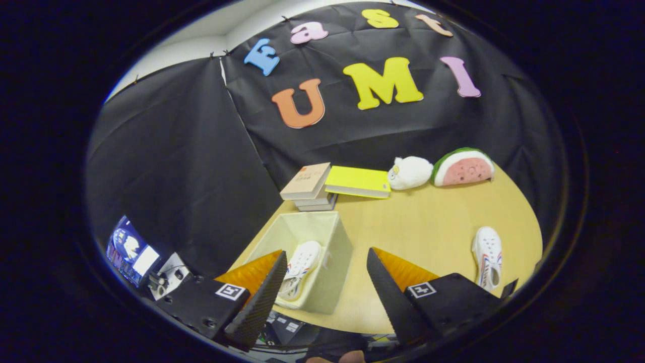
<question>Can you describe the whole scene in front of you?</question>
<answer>I'm looking at a light wooden table with a pale bin holding a white shoe, another white shoe to the right, and some books and soft toys toward the back. Behind the table hangs a black cloth decorated with large colorful letters. A lit screen is visible off to the left.</answer>
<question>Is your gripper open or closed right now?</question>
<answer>My gripper is open, with a wide gap between its two fingers.</answer>
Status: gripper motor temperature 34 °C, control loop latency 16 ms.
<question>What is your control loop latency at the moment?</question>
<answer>My control loop latency is 16 ms.</answer>
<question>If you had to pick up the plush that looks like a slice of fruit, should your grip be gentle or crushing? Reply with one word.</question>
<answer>Gentle</answer>
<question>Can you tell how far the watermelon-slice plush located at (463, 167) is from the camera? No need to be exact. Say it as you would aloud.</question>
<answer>Four hundred forty-five millimetres.</answer>
